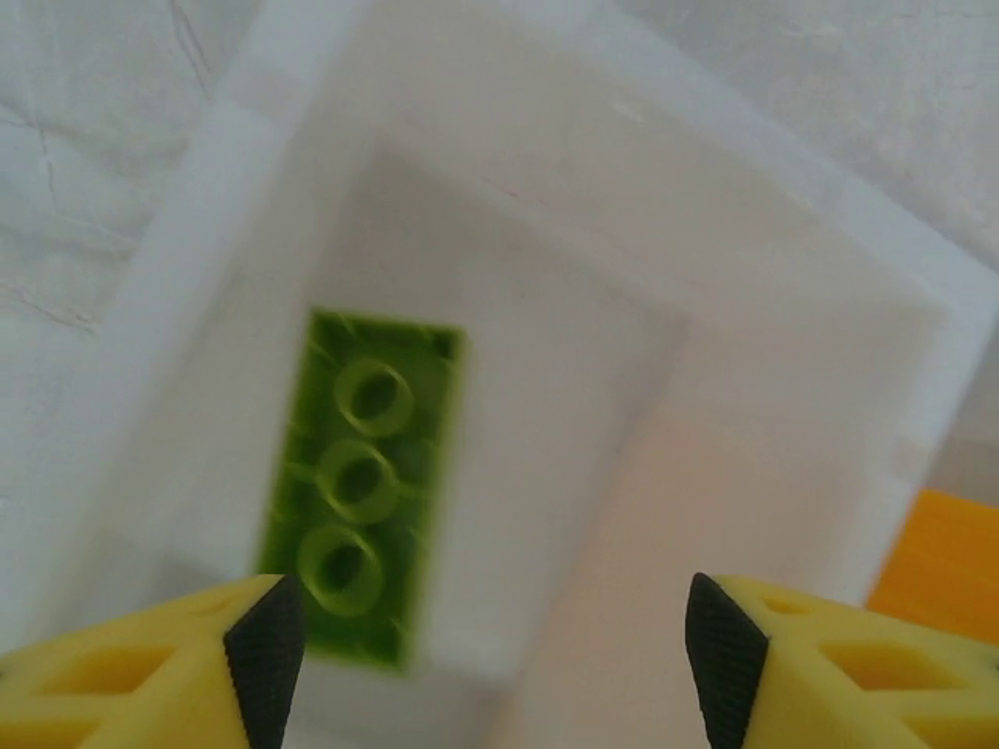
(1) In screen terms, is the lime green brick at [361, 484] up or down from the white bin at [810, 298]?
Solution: down
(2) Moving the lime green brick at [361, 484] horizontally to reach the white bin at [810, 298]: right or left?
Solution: right
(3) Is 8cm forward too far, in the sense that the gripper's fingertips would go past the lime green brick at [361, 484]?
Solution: yep
